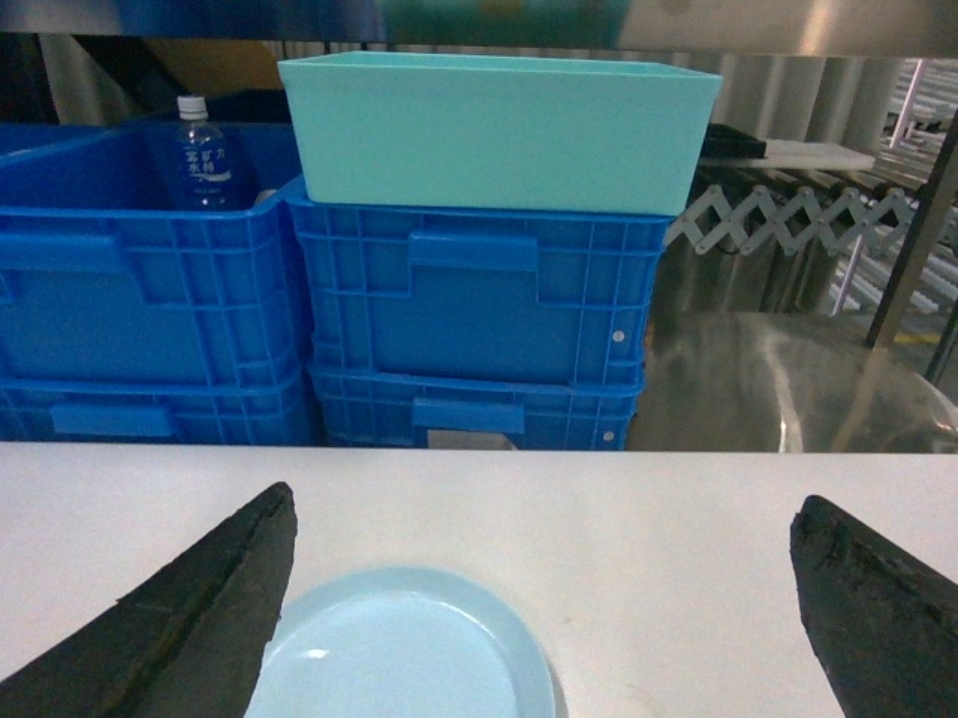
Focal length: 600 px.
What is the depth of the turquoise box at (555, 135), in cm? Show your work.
Physical size: about 30.3 cm
Opposite edges: (294, 123), (702, 143)
Size in pixels = sqrt((702 - 294)^2 + (143 - 123)^2) = 408 px
Distance from the camera = focal length * physical size / size in pixels = 600 * 30.3 / 408 = 44.6 cm
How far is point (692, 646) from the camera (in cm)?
37.1
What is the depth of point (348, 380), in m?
0.560
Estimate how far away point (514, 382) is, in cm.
55.7
